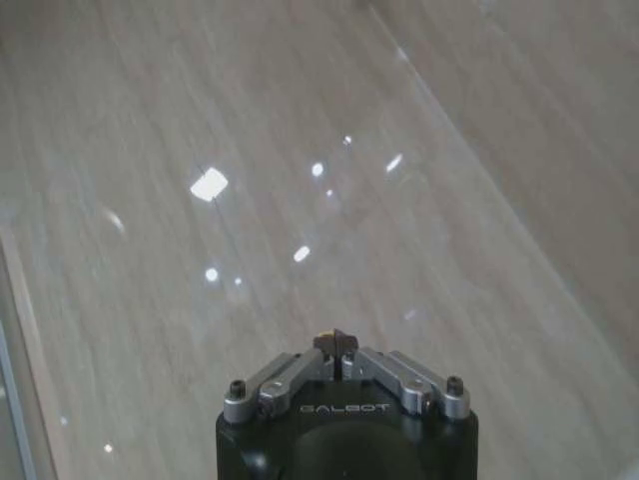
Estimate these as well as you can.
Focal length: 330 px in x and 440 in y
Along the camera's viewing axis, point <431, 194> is 46.9 cm out.
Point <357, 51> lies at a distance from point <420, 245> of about 25.8 cm.
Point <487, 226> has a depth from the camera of 45.0 cm.
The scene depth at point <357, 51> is 52.3 cm.
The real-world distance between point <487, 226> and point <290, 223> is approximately 28.4 cm.
